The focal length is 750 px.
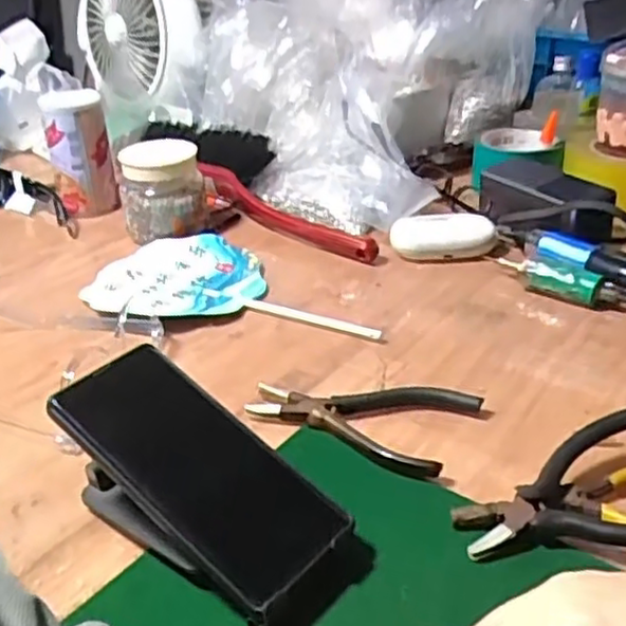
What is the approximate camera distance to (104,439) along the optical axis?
383 millimetres

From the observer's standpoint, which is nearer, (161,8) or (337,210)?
(337,210)

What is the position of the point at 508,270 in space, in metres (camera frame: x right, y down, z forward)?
(0.167, -0.036, 0.652)

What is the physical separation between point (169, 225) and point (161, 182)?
41 mm

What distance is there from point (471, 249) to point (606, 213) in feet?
0.369

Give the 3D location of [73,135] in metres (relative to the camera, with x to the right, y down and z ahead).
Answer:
(-0.244, -0.180, 0.770)

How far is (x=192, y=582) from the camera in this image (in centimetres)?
37.6

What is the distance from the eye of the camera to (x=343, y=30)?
2.942 ft

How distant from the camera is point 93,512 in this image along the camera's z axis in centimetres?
42.1

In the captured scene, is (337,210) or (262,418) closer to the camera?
(262,418)

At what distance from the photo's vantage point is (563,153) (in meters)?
0.767

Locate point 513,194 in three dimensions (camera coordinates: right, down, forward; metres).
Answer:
(0.185, -0.109, 0.708)

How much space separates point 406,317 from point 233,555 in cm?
28.7

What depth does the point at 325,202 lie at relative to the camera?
0.746 meters

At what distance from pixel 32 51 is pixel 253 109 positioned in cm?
40.4

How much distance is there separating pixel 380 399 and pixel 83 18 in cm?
83.9

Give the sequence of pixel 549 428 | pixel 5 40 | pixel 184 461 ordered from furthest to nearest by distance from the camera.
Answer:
1. pixel 5 40
2. pixel 549 428
3. pixel 184 461

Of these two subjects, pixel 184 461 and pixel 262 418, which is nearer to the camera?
pixel 184 461

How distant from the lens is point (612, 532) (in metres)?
0.378

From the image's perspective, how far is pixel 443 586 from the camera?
0.373 metres

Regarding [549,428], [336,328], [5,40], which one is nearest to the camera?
[549,428]

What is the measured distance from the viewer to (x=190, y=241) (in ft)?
2.334

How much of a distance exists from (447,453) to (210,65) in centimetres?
61.5
